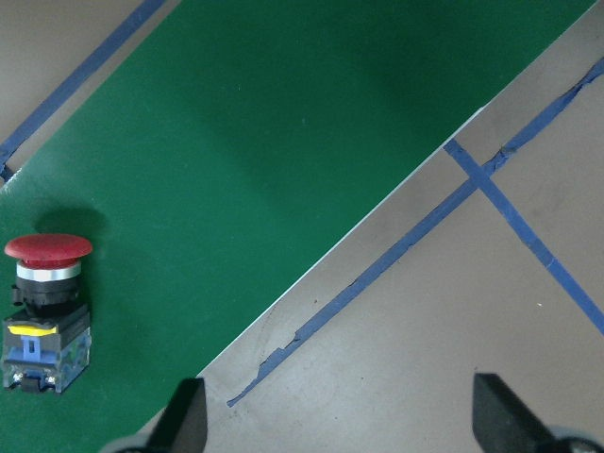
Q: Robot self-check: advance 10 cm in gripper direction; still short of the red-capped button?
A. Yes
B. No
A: B.
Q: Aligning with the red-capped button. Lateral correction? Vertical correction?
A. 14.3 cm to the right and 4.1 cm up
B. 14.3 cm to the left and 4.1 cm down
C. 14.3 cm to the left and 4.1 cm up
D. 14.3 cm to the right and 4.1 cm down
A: C.
